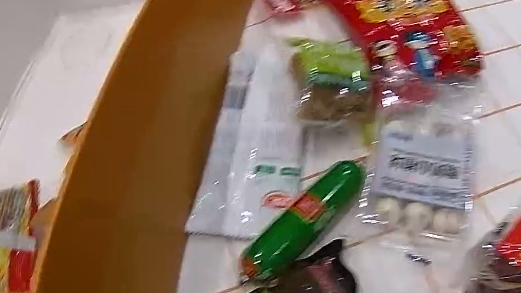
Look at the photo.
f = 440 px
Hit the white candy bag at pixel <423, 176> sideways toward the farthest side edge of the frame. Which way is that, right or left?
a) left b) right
a

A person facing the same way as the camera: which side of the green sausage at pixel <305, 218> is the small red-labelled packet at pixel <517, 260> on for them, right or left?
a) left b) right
b

